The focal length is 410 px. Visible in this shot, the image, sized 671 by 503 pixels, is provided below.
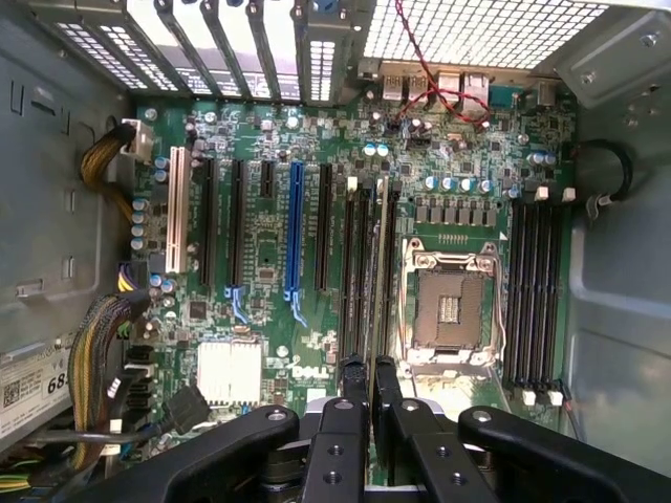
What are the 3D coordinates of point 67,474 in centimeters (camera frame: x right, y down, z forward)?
(-15.4, 12.6, 23.5)

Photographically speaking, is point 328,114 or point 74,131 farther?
point 328,114

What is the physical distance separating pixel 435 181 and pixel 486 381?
15.5 centimetres

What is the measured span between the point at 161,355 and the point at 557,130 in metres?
0.337

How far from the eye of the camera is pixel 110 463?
0.822ft

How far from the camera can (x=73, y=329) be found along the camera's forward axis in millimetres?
243

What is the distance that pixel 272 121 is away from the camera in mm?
297

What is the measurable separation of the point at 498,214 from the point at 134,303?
0.830ft

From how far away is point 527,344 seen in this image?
309 millimetres

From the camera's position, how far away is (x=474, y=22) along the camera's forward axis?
0.212 meters

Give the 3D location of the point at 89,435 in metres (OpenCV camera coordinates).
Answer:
(-0.129, 0.094, 0.214)

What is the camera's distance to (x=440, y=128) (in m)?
0.304

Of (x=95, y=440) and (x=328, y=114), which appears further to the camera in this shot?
(x=328, y=114)

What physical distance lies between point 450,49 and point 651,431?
249 mm

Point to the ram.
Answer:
[374,262]

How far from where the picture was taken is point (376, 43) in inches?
9.56

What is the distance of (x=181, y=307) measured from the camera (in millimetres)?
297

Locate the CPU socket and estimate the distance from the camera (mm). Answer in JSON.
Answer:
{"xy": [449, 309], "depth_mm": 305}

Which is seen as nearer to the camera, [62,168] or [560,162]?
[62,168]
